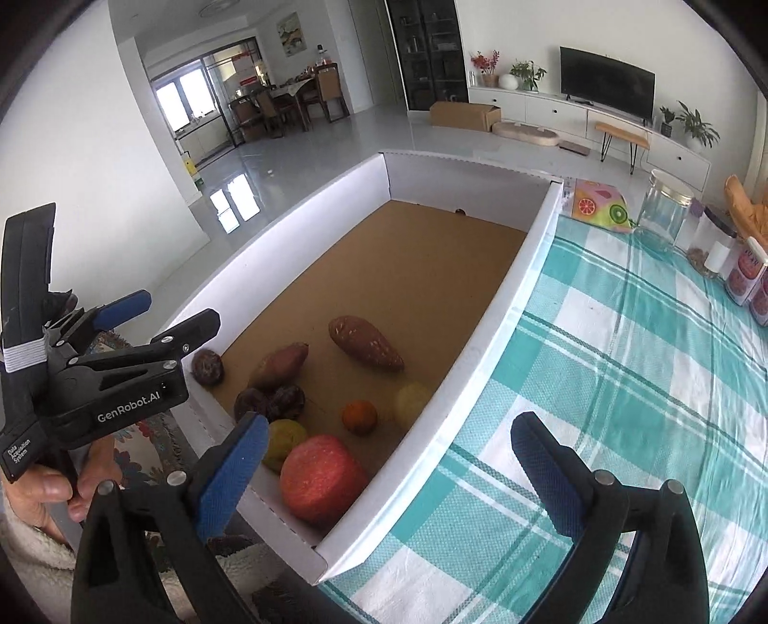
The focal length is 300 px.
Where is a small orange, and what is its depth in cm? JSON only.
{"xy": [358, 416], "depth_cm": 25.2}
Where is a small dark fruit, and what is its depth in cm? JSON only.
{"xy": [206, 363], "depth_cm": 30.1}
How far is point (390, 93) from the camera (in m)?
3.222
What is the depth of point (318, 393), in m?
0.292
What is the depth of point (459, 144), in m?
1.933
